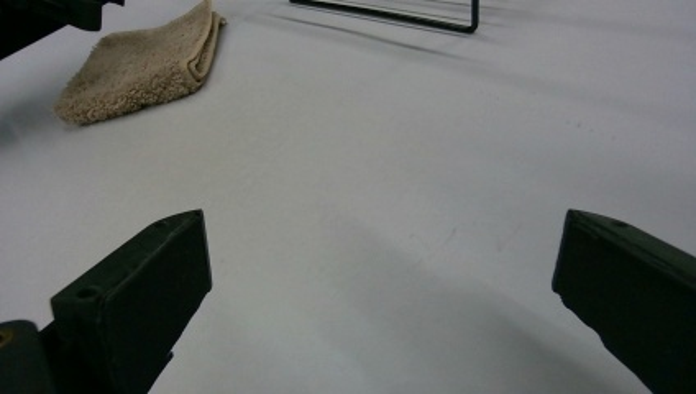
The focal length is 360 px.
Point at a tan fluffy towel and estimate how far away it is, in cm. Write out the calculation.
Location: (146, 68)
Edges: (61, 95), (216, 40)
Size in the image = sqrt((216 - 61)**2 + (95 - 40)**2) = 164 px
Actual size ~ 13.8 cm
Depth = focal length * actual size / size in the image = 360 * 13.8 / 164 = 30.3 cm
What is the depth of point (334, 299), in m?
0.143
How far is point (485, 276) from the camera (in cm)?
13.3
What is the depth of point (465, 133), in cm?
17.9
